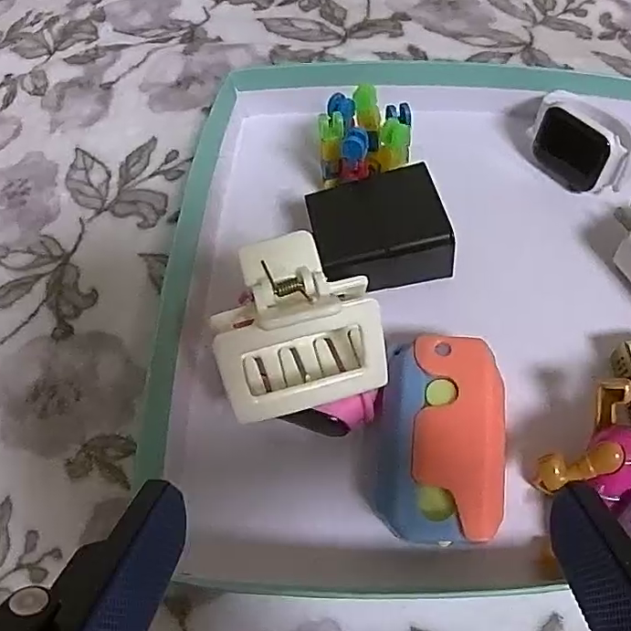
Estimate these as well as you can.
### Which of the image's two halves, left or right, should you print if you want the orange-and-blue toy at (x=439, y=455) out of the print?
Left

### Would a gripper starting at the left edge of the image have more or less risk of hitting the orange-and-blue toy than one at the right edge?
Less

